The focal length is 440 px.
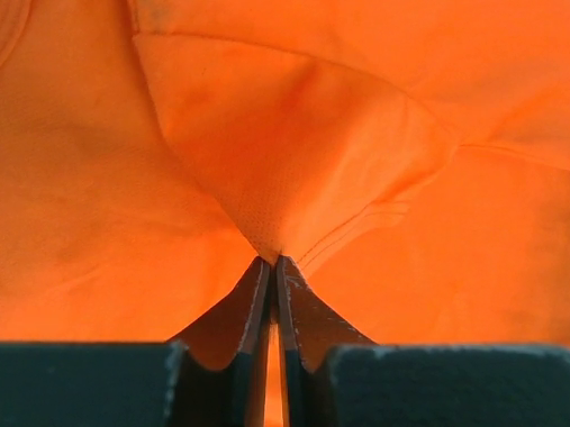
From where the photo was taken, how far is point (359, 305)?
0.926 feet

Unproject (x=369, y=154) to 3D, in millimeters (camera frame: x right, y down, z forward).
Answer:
(38, -27, 207)

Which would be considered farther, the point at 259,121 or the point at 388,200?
the point at 388,200

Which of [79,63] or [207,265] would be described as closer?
[79,63]

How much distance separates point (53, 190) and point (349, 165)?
121 mm

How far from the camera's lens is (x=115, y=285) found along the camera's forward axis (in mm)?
193

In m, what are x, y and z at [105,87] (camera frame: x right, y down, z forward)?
(-0.067, -0.047, 0.162)

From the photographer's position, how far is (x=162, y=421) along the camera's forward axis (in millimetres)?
30

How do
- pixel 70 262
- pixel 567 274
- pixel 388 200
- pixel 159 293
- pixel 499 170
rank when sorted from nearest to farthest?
pixel 70 262 → pixel 159 293 → pixel 388 200 → pixel 499 170 → pixel 567 274

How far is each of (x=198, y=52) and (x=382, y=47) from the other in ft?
0.32

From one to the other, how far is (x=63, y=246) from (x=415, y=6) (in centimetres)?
20.1

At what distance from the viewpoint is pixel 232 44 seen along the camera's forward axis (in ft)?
0.59

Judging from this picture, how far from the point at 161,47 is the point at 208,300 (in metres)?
0.12

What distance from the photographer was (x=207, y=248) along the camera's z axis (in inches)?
8.21

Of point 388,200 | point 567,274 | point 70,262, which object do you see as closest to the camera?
point 70,262

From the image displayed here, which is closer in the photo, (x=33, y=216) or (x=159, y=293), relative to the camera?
(x=33, y=216)

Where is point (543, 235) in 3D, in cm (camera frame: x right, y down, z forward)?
(21.1, 1.8, 36.5)

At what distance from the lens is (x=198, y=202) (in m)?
0.20

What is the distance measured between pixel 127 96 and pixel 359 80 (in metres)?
0.11

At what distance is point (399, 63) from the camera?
23.1 centimetres

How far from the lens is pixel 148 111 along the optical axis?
0.17 metres

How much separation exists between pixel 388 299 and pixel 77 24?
235 millimetres

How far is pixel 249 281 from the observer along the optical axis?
11.8 centimetres
